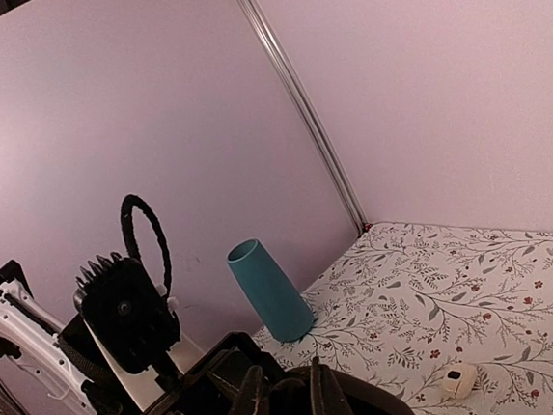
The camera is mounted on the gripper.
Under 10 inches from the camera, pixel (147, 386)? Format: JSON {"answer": true}
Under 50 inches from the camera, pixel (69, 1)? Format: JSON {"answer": true}
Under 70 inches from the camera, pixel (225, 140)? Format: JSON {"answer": true}
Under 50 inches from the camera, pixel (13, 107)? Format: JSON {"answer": true}
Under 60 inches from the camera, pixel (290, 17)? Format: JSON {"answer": true}
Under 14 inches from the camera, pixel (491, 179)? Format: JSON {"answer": false}
